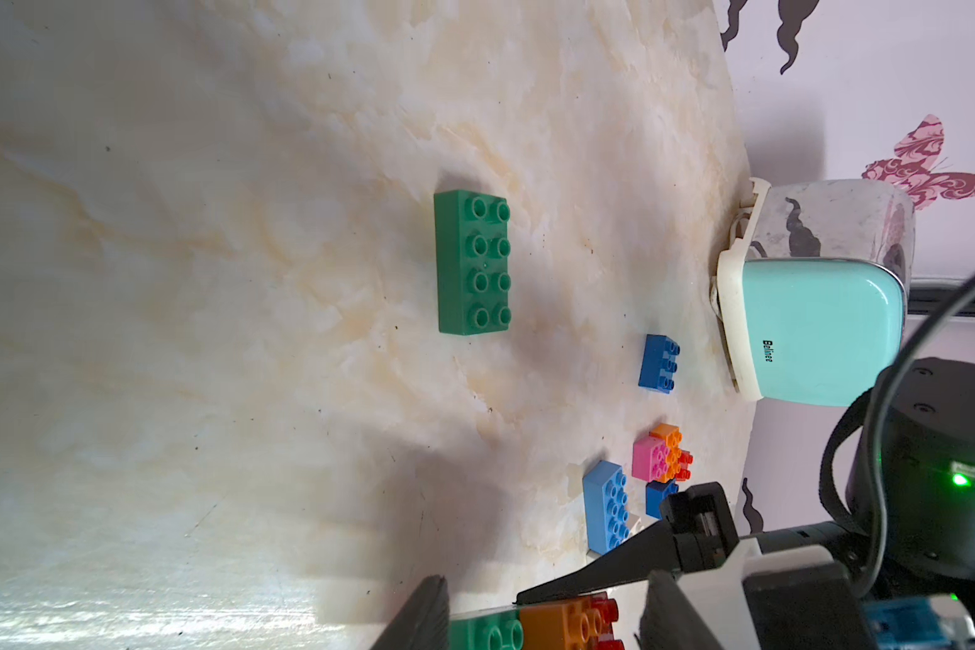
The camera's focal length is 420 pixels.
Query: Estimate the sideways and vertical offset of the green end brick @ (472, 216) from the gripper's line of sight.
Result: Left by 3.1 centimetres, up by 5.7 centimetres
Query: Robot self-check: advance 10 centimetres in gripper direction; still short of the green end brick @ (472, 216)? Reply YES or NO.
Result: YES
